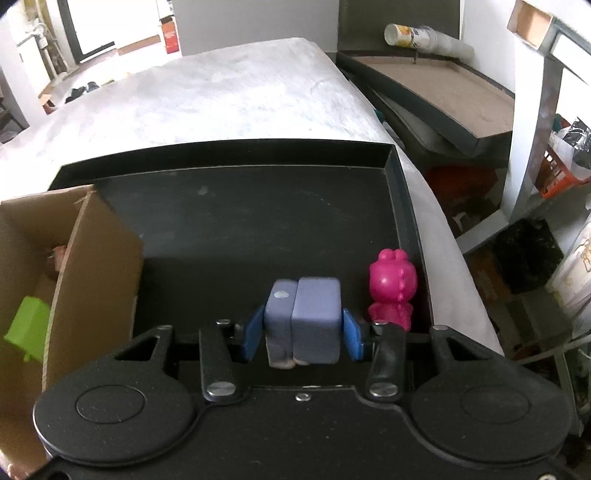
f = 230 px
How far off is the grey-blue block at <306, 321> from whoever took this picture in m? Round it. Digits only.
0.11
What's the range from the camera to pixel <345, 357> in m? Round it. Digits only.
0.14
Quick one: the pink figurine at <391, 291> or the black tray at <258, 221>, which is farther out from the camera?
black tray
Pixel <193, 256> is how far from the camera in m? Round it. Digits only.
0.16
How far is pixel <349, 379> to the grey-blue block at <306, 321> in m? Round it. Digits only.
0.07
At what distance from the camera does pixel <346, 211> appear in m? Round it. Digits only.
0.18
